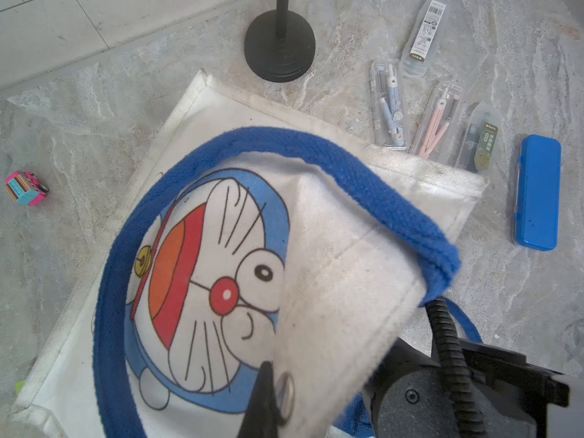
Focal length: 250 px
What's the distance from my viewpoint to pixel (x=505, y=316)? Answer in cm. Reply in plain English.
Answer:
35.2 centimeters from the camera.
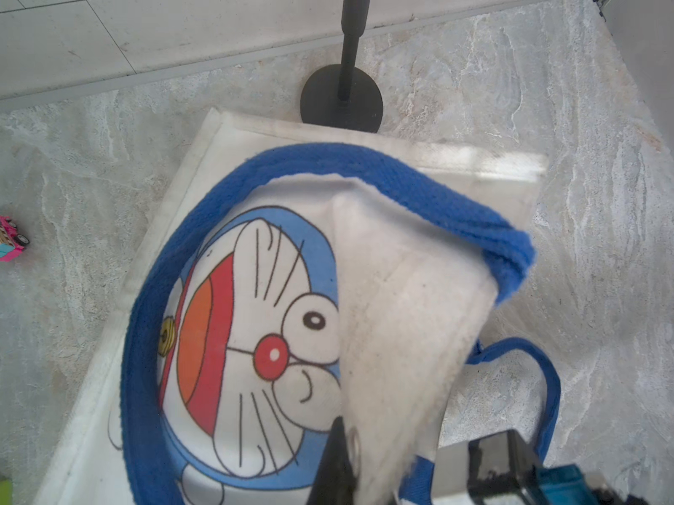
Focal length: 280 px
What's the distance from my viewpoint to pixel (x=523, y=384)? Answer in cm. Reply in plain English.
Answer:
33.1 centimeters from the camera.
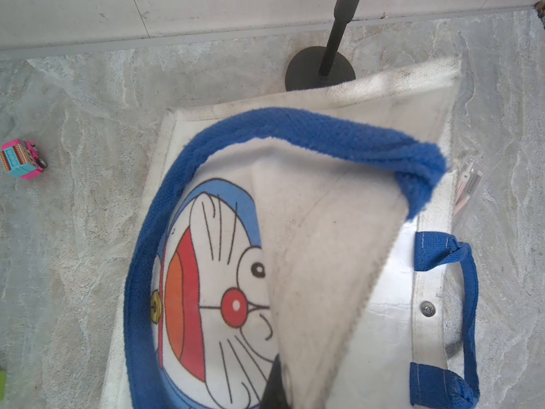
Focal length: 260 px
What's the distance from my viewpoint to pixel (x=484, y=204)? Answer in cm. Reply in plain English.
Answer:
37.6 centimeters from the camera.
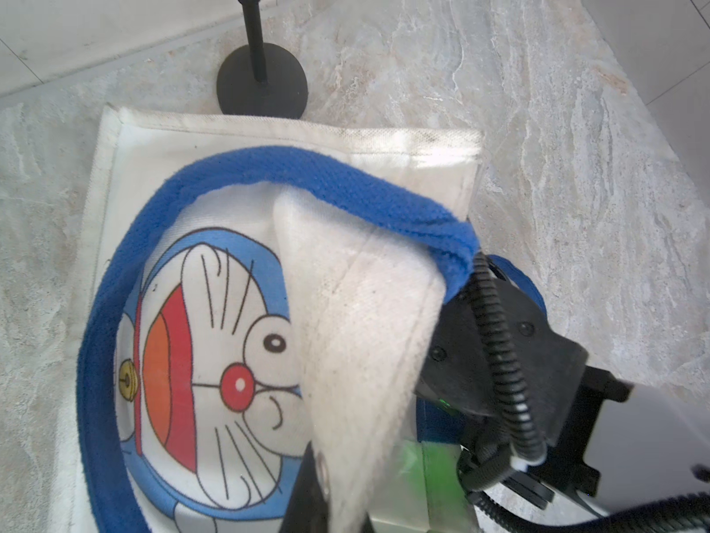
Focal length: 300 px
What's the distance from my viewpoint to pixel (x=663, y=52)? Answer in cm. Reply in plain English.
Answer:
46.0 centimeters from the camera.
